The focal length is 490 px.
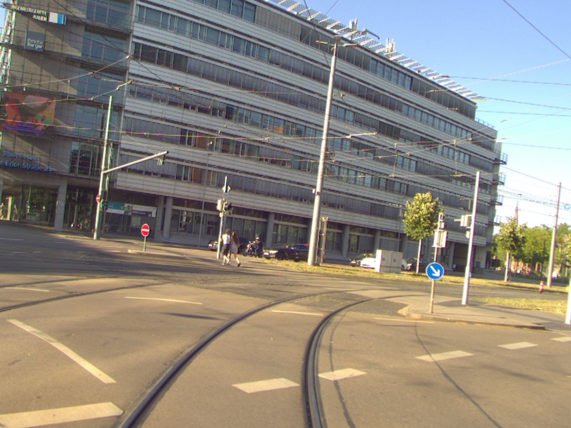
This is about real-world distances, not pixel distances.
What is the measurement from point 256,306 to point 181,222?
42.1 m

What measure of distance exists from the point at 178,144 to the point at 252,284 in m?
31.9

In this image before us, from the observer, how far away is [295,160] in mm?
54851

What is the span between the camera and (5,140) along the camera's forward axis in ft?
130

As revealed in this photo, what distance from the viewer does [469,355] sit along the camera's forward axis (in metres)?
8.41

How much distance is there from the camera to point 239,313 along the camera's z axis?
378 inches

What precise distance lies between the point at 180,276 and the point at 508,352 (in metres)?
9.47

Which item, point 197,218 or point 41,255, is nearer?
point 41,255

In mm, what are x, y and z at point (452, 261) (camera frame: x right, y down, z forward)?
(24255, 6909, 77159)

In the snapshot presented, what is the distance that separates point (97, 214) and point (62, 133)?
776 cm

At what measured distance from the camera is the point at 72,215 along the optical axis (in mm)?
55399

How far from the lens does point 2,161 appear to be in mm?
39090

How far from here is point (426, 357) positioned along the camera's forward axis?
7.73 metres

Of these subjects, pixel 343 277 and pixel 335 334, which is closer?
pixel 335 334

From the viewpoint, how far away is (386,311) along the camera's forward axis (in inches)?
512

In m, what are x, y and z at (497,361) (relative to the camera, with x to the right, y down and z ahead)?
(3.27, 2.23, 8.24)

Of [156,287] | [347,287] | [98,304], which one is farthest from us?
[347,287]

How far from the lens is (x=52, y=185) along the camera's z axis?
41964mm

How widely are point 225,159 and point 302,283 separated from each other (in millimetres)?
31299

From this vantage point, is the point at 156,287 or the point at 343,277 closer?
the point at 156,287

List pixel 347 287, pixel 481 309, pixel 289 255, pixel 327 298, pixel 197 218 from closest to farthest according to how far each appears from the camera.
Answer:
pixel 327 298
pixel 481 309
pixel 347 287
pixel 289 255
pixel 197 218

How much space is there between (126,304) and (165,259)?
14700 mm

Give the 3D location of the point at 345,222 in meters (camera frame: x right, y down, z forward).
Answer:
(6.95, 1.02, 60.79)
